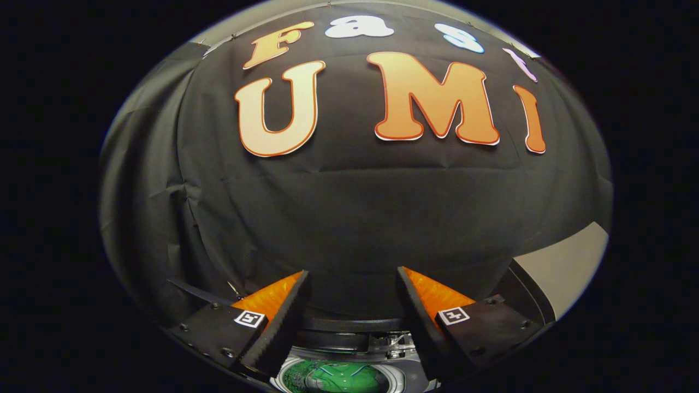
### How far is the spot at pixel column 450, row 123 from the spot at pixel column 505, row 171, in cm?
24.3 centimetres

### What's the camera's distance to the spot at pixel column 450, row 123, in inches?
14.0 inches

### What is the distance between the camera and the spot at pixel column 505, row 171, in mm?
378 millimetres

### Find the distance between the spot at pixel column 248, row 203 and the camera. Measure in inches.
21.0 inches

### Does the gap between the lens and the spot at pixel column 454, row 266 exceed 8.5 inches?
Yep

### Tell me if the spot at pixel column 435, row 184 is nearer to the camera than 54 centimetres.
Yep

